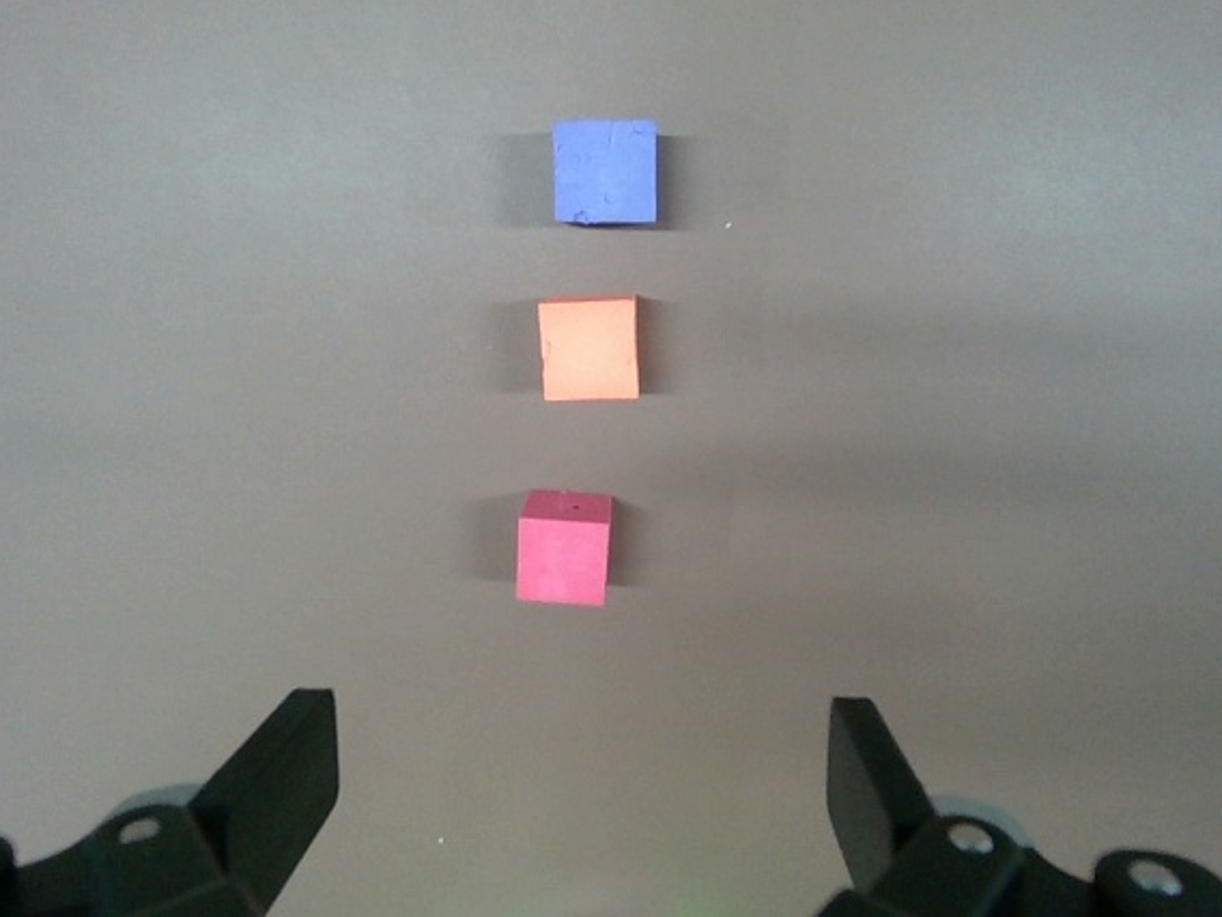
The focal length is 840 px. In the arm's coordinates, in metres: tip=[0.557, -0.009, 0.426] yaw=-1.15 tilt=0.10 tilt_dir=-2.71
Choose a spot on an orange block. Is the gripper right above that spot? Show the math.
Orange block: at (584, 332)
Where the gripper would land: (621, 401)
Offset right in the image ≈ -0.022 m
Offset up in the image ≈ 0.054 m
Image right, in the arm's axes = (cos(yaw), sin(yaw)) = (cos(-1.15), sin(-1.15)) = (0.408, -0.913)
Image up, in the arm's axes = (-sin(yaw), cos(yaw)) = (0.913, 0.408)
Move = offset right × image right + offset up × image up = -0.022 × (0.408, -0.913) + 0.054 × (0.913, 0.408) = (0.040, 0.042) m
Target = tip + move = (0.557, -0.009) + (0.040, 0.042) = (0.597, 0.033) m
Length of the move = √(0.040² + 0.042²) = 0.058 m
Lined up (within 0.02 m)? 0.058 ≥ 0.02, so no
